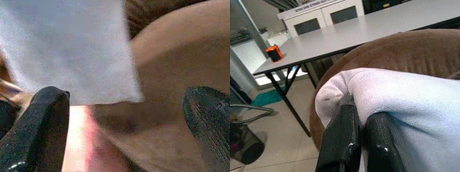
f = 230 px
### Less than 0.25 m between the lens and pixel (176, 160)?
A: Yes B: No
B: No

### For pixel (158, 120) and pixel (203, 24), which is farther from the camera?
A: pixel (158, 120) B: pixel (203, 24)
B: pixel (203, 24)

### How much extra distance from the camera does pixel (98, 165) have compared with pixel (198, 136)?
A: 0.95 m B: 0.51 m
B: 0.51 m

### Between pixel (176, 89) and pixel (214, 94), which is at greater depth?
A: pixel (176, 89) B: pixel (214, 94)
A: pixel (176, 89)

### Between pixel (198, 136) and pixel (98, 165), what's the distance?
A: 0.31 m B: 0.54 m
B: 0.54 m

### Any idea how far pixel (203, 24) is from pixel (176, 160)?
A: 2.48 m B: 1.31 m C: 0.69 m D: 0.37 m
D: 0.37 m

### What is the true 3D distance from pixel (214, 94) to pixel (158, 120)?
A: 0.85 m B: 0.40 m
B: 0.40 m

